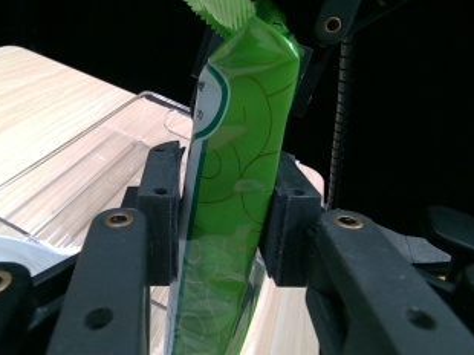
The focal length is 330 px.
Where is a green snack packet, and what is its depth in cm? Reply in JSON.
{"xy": [249, 74], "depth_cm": 7.6}
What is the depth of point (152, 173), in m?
0.093
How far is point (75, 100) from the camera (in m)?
0.510
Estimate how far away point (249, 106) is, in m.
0.078
